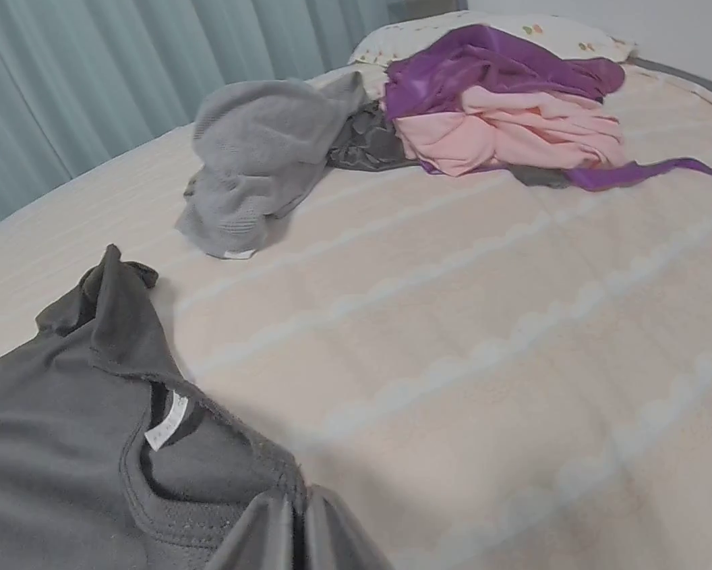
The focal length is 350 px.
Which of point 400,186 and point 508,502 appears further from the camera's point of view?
point 400,186

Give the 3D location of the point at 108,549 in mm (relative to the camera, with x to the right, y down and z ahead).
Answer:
(-119, 133, 117)

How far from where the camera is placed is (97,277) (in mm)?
233

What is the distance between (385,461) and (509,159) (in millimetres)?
298

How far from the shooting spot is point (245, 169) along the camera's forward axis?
0.298 metres

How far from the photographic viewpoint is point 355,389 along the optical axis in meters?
0.183

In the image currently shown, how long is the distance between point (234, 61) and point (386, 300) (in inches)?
55.32

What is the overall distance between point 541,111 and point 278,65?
1.299m

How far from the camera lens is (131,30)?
98.5 centimetres

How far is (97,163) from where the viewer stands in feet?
3.980

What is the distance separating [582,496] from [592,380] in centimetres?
6.0

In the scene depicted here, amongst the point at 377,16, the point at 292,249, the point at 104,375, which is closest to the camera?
the point at 104,375

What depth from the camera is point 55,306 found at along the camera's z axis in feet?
0.846

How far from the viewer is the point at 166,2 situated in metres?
0.976

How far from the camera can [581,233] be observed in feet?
0.810

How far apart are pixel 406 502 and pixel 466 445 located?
38mm

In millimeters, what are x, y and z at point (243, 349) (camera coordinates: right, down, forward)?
(-72, 42, 216)

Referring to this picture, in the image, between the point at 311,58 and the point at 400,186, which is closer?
the point at 400,186

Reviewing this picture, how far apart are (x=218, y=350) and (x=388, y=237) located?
15.7 centimetres

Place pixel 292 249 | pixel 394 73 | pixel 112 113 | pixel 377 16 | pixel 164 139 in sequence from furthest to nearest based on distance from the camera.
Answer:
pixel 377 16 → pixel 112 113 → pixel 164 139 → pixel 394 73 → pixel 292 249

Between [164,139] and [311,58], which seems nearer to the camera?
[164,139]

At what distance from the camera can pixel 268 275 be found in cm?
27.2

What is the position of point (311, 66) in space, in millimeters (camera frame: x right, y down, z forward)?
(-153, -898, 1309)
